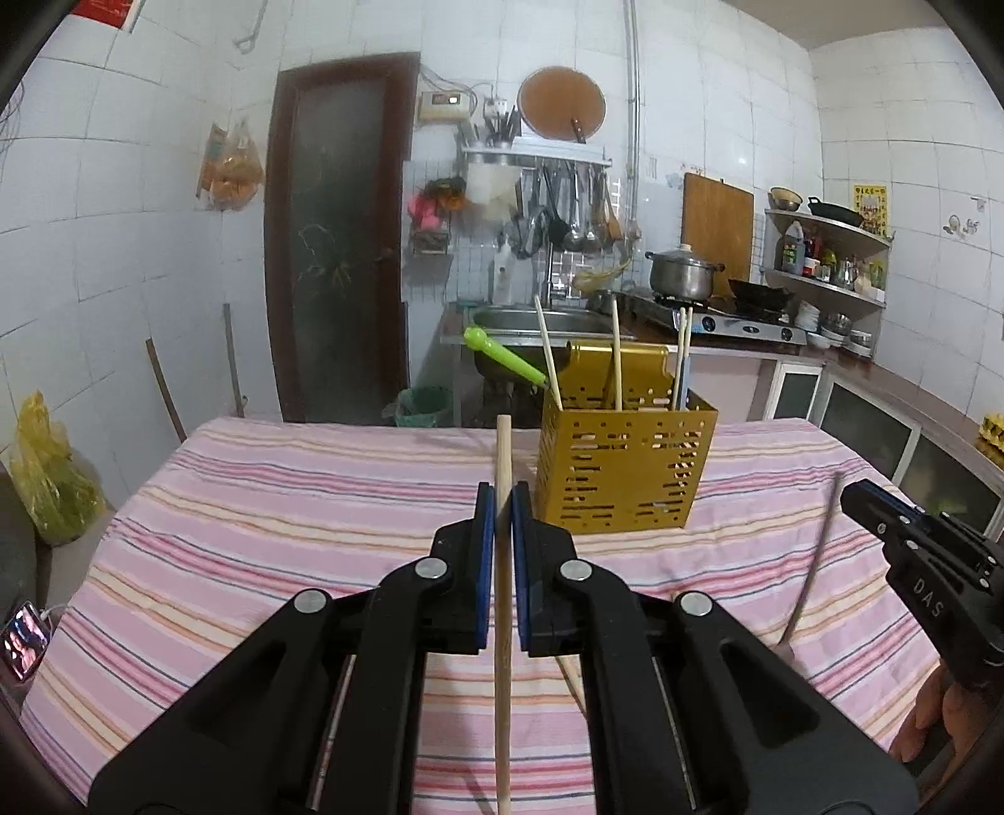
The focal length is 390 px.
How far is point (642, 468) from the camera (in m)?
0.32
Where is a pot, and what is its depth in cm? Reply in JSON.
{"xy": [681, 276], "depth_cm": 119.4}
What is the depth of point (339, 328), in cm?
155.9
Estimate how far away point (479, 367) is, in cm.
120.3
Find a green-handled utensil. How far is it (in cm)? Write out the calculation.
Location: (475, 338)
Opposite edges: (465, 330), (542, 386)
Size in pixels = √((542 - 465)² + (386 - 330)²) = 95 px
Real size ≈ 8.4 cm
Distance = focal length · real size / size in pixels = 390 · 8.4 / 95 = 34.5 cm
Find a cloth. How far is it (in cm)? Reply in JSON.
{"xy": [256, 513], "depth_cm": 32.0}
